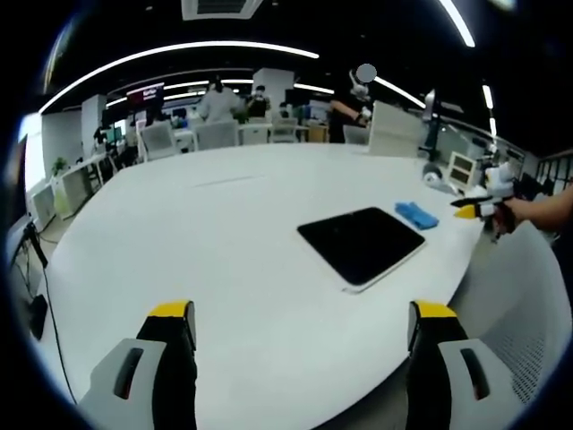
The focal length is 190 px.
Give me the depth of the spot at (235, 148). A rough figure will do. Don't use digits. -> one hundred centimetres
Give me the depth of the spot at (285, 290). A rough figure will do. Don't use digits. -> twenty-two centimetres
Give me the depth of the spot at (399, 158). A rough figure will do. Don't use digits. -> one hundred twenty-three centimetres
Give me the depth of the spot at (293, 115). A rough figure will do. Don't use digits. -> three hundred ninety-five centimetres
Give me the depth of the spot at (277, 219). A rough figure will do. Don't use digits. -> thirty-seven centimetres
